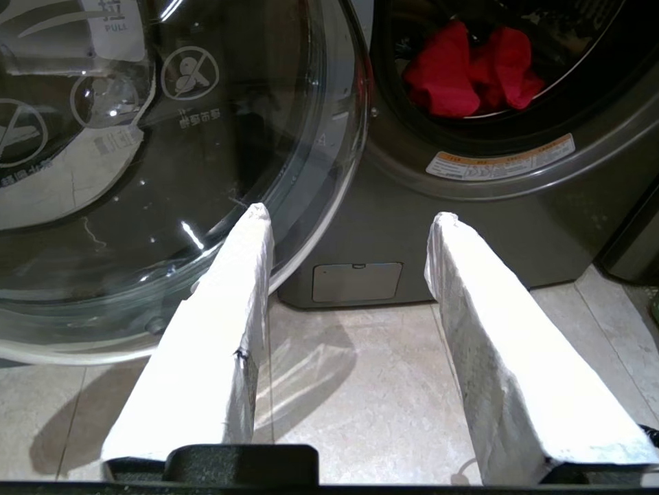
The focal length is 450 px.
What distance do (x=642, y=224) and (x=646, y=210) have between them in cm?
2.9

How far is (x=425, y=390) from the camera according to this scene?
0.795 metres

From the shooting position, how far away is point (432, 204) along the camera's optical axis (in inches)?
27.95

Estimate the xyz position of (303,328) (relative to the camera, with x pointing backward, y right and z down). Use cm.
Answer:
(-86.4, -5.1, 15.6)

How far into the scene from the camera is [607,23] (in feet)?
2.291

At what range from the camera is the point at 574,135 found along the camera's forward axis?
2.322 ft

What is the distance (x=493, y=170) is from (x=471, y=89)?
5.37 inches

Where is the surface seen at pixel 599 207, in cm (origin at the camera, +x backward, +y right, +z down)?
(-79.8, 47.0, -7.0)

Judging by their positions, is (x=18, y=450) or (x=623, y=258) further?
(x=623, y=258)

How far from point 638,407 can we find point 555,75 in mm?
590

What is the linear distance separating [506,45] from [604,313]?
0.577 metres

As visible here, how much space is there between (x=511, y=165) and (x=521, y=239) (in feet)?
0.534

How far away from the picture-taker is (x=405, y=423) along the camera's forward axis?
0.754 metres

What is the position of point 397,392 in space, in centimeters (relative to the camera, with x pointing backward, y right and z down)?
(-78.9, 11.7, 25.3)

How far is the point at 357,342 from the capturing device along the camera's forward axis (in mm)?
852

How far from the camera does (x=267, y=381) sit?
785 mm

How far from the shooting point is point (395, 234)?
74.9cm

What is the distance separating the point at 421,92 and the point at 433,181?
0.141 meters

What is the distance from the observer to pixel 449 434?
74.5 centimetres
